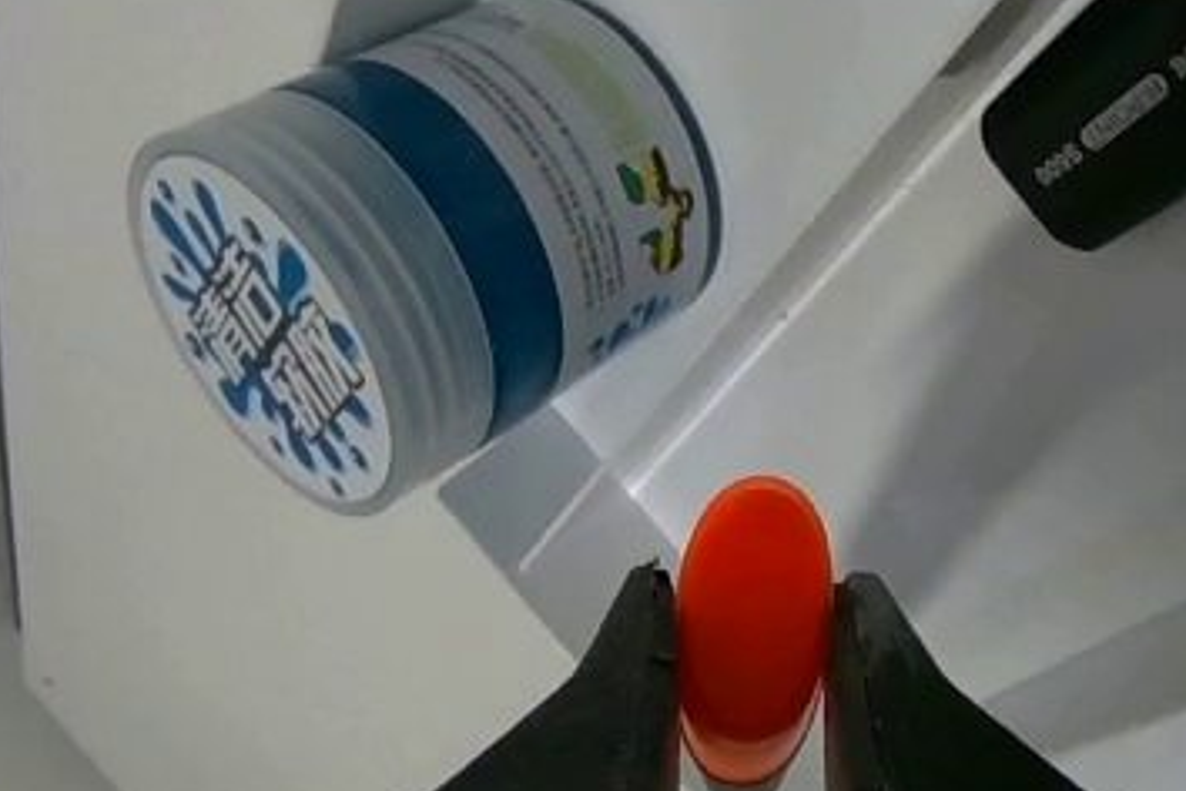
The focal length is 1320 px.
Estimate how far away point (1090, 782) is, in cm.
24.1
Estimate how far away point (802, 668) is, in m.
0.126
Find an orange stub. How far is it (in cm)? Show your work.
Position in the image: (755, 581)
Opposite edges: (755, 477), (755, 782)
Size in the image = 782 - 477 = 305 px
Physical size ≈ 3.0 cm
Distance = focal length × physical size / size in the image = 1320 × 3.0 / 305 = 13.0 cm
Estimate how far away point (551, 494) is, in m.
0.279
